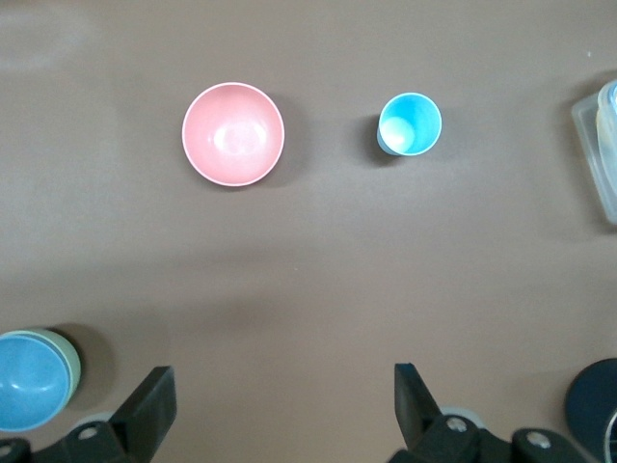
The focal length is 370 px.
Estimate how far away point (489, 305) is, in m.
0.557
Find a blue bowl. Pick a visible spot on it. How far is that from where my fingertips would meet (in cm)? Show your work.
Where the fingertips would meet: at (286, 368), depth ≈ 16.4 cm
Blue bowl: at (29, 381), depth ≈ 55.0 cm
Ahead = object depth - fingertip depth = 55.0 - 16.4 = 38.6 cm
Right of the fingertips ≈ -40.8 cm
Down from the fingertips ≈ 16.1 cm
Distance = √(ahead² + right² + down²) = √(38.6² + (-40.8)² + 16.1²) = 58.4 cm
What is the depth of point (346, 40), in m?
0.524
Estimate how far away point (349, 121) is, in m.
0.535
